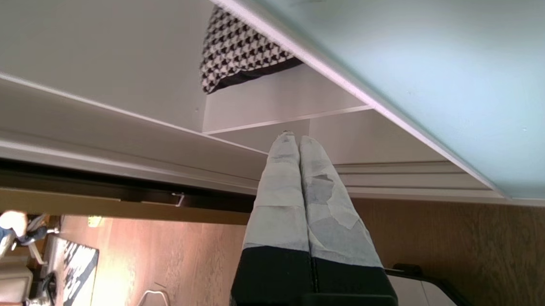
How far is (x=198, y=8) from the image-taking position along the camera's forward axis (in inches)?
28.86

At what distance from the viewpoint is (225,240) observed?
136.5cm

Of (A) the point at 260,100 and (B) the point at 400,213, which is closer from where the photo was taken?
(A) the point at 260,100

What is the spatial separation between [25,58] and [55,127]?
0.397 ft

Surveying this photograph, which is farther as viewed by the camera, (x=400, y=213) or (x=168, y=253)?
(x=168, y=253)

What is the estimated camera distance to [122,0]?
24.06 inches

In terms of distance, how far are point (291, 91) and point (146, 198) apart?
488 millimetres

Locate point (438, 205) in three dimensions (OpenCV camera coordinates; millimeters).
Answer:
(461, 148, 859)

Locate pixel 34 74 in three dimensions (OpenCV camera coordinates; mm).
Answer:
(-401, -133, 516)

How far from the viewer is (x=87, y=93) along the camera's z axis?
0.572 m

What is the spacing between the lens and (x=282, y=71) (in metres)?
0.598

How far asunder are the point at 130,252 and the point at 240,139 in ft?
5.264

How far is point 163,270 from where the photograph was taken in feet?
5.611

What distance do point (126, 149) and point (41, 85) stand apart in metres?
0.184

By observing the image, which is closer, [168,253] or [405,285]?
[405,285]

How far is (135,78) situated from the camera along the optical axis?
0.635m

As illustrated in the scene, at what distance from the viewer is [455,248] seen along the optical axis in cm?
81.7

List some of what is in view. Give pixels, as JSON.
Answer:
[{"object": "door", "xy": [414, 59]}]
